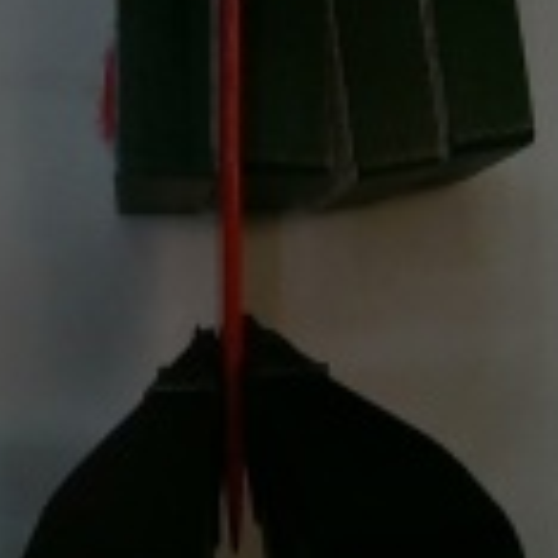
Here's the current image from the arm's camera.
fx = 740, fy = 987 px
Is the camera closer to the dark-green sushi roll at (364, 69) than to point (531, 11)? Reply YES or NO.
YES

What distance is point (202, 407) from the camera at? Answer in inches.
4.1

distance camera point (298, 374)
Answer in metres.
0.115

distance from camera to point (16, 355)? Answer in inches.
5.9

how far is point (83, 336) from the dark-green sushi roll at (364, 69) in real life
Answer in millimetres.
70

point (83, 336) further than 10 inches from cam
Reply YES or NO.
NO

